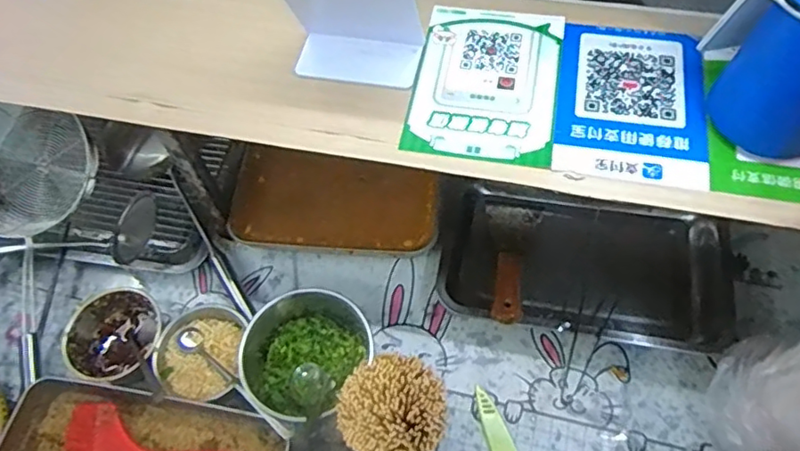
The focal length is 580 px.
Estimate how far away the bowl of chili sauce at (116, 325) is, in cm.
65.9
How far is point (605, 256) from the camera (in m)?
0.644
